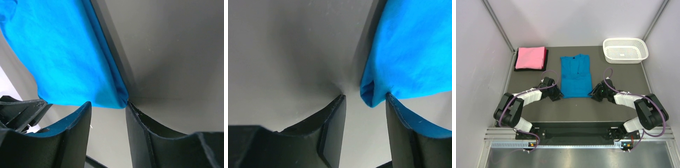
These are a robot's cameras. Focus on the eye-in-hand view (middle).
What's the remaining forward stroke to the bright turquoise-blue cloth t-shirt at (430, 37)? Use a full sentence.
Along the gripper's pointing direction, the bright turquoise-blue cloth t-shirt at (430, 37) lies ahead of the fingertips by 45 millimeters.
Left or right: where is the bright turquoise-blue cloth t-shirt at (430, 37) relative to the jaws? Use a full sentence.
In this image, the bright turquoise-blue cloth t-shirt at (430, 37) sits on the gripper's right.
